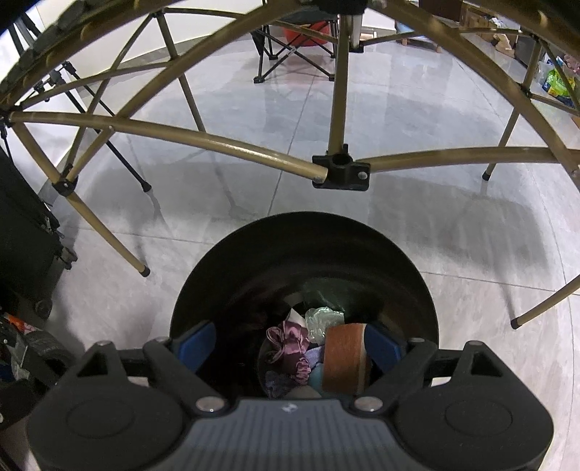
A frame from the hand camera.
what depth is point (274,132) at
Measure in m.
0.732 m
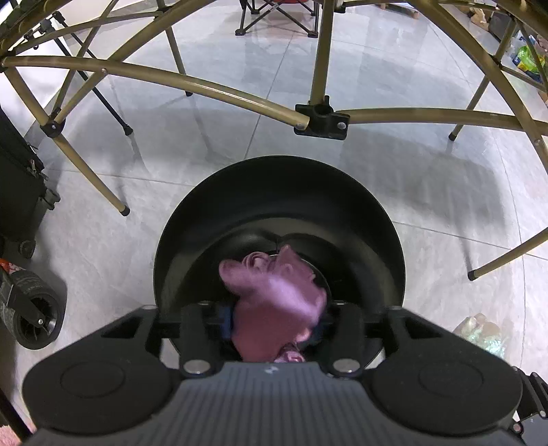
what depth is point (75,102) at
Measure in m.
0.217 m
